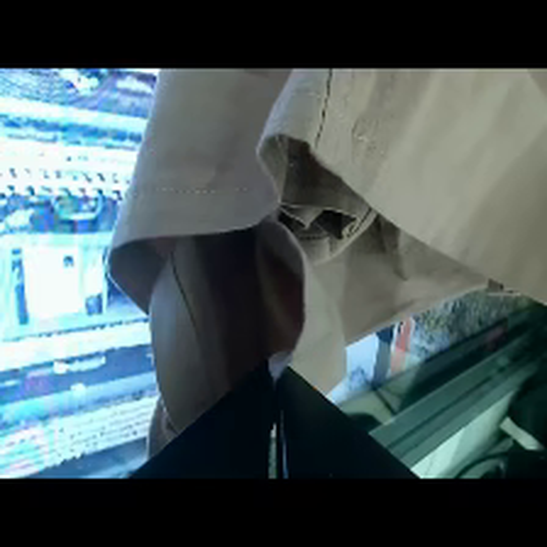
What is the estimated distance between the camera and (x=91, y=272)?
0.20m

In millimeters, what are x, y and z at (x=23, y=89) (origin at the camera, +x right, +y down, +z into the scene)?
(-65, -55, 165)

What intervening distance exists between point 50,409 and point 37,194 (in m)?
0.08

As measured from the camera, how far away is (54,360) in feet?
0.65

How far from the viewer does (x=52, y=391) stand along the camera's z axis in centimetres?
20.2

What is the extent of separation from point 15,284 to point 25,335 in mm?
18

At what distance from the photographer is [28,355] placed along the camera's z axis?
191 mm

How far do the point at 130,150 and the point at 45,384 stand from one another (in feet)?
0.28

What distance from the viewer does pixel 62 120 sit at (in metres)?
0.18

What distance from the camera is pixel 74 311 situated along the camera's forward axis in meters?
0.20

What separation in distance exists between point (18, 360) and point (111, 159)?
7.2 cm

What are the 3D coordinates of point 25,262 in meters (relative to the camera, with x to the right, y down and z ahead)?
(-0.071, -0.006, 0.181)

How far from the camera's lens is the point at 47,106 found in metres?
0.17

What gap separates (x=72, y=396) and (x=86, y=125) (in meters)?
0.09

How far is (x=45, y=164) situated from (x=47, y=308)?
0.153ft

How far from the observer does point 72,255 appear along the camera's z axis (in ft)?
0.63

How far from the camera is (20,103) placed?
166 millimetres

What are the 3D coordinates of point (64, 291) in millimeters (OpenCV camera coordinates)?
(-63, 3, 194)
